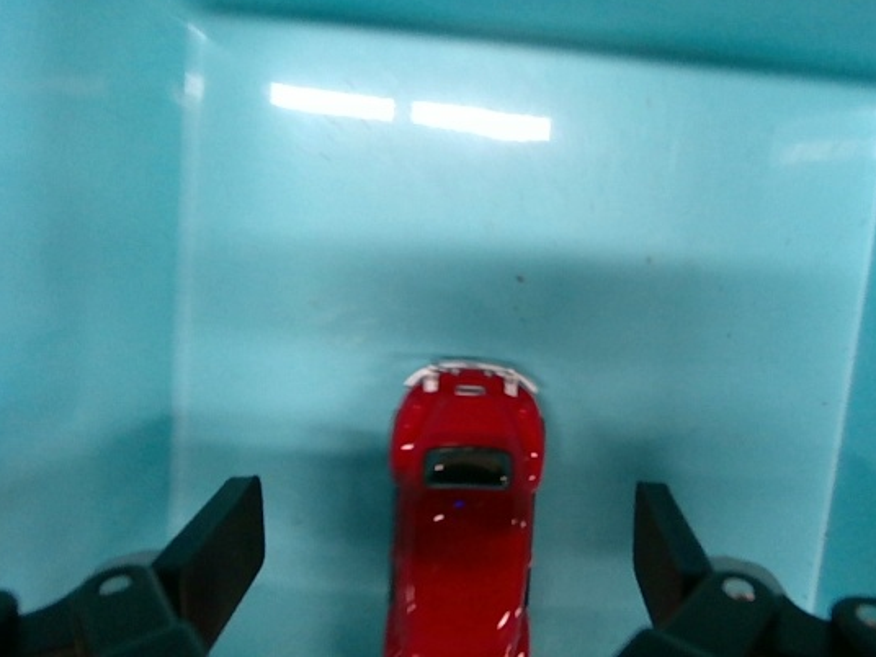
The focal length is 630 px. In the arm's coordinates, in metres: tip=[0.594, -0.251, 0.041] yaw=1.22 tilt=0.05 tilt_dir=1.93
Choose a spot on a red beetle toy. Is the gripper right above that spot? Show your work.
Red beetle toy: pixel (463, 528)
Spot straight below the gripper: (454, 488)
Gap right in the picture: about 0.003 m
Gap up in the picture: about -0.013 m
Picture right, in the arm's axes = (cos(yaw), sin(yaw)) = (cos(1.22), sin(1.22)) = (0.344, 0.939)
Picture up, in the arm's axes = (-sin(yaw), cos(yaw)) = (-0.939, 0.344)
Move = gap right * picture right + gap up * picture up = 0.003 * (0.344, 0.939) + (-0.013) * (-0.939, 0.344) = (0.013, -0.002) m
New position = tip + move = (0.594, -0.251) + (0.013, -0.002) = (0.607, -0.253) m
Length of the move = sqrt(0.013^2 + (-0.002)^2) = 0.013 m
Lined up (within 0.02 m)? 0.013 < 0.02, so yes
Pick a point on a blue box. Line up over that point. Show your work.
Blue box: pixel (67, 200)
Spot straight below the gripper: (454, 488)
Gap right in the picture: about -0.088 m
Gap up in the picture: about 0.077 m
Picture right, in the arm's axes = (cos(yaw), sin(yaw)) = (cos(1.22), sin(1.22)) = (0.344, 0.939)
Picture up, in the arm's axes = (-sin(yaw), cos(yaw)) = (-0.939, 0.344)
Move = gap right * picture right + gap up * picture up = -0.088 * (0.344, 0.939) + 0.077 * (-0.939, 0.344) = (-0.103, -0.056) m
New position = tip + move = (0.594, -0.251) + (-0.103, -0.056) = (0.491, -0.307) m
Length of the move = sqrt((-0.103)^2 + (-0.056)^2) = 0.117 m
Lined up already (within 0.02 m)? 0.117 >= 0.02, so no
